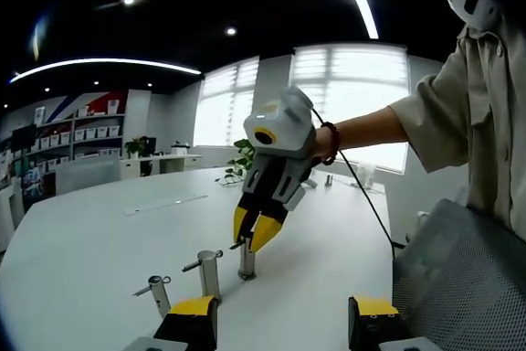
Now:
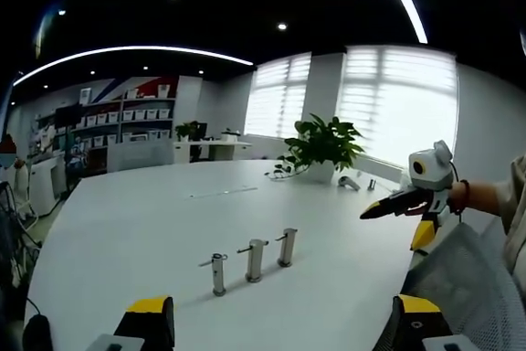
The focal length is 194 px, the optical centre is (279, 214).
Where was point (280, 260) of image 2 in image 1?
[242, 271]
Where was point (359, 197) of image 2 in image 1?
[317, 194]
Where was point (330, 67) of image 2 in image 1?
[277, 69]
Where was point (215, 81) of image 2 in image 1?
[164, 94]
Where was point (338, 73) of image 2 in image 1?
[286, 75]
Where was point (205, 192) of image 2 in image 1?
[151, 205]
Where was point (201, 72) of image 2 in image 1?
[149, 85]
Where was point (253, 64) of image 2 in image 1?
[201, 73]
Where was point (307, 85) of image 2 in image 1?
[255, 90]
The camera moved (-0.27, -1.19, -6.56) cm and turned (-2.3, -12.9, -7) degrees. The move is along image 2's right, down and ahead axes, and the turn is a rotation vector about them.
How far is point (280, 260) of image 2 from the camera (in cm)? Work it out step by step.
Same point in image 1: (242, 271)
Lens distortion: small
Corrected for the turn = (242, 271) rotated by (2.3, 12.9, 7) degrees = (280, 259)
Shift in y = 259 - 260 = -1 px, too small to triangulate
Depth ≈ 32.3 cm
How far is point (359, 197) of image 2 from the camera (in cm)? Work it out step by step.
Same point in image 1: (317, 194)
Lens distortion: small
Corrected for the turn = (317, 194) rotated by (2.3, 12.9, 7) degrees = (368, 192)
Shift in x = 368 - 359 = 9 px, too small to triangulate
Depth ≈ 84.9 cm
